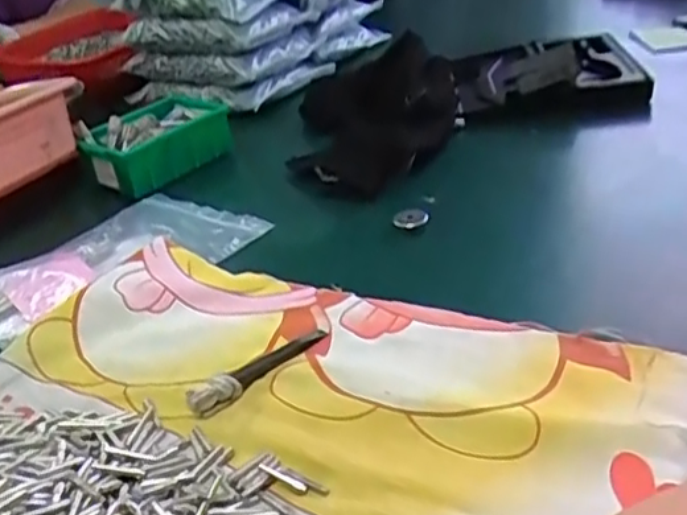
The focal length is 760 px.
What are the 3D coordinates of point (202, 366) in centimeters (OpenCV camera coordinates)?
(-9.4, 7.3, 50.6)

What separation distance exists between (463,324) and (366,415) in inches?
4.16

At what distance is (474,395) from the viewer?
44.3cm

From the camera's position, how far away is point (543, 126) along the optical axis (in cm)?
79.9

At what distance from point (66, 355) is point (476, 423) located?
0.287 meters

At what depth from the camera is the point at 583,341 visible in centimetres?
47.2

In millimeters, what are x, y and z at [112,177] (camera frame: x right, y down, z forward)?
(-234, -81, 768)

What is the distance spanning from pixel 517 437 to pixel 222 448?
0.536 feet

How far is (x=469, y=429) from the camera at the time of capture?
0.418 metres

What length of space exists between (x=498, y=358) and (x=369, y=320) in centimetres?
9.9

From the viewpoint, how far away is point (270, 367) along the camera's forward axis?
496 millimetres

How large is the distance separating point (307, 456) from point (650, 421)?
0.608ft

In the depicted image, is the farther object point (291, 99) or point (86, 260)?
point (291, 99)

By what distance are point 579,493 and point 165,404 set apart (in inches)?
9.80

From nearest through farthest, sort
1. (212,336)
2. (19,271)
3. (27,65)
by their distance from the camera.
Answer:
(212,336)
(19,271)
(27,65)

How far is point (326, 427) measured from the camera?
17.29 inches

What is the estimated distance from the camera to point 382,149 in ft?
2.369

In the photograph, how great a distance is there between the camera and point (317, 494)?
0.397 metres

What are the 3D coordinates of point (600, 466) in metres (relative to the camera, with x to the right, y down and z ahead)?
(0.132, 0.107, 0.388)

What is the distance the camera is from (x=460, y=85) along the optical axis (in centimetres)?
88.1

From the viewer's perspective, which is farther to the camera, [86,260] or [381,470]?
[86,260]

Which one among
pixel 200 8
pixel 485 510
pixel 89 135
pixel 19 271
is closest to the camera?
pixel 485 510
